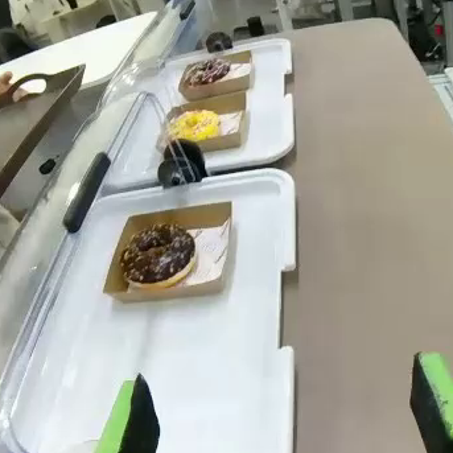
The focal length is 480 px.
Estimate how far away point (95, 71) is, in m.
1.262
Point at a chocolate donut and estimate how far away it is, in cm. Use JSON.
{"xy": [157, 256], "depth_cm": 54.3}
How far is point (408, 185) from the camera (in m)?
0.576
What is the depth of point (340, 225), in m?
0.555
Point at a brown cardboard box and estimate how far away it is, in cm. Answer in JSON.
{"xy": [214, 215], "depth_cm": 59.1}
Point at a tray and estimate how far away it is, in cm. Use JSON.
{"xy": [210, 358], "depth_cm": 45.8}
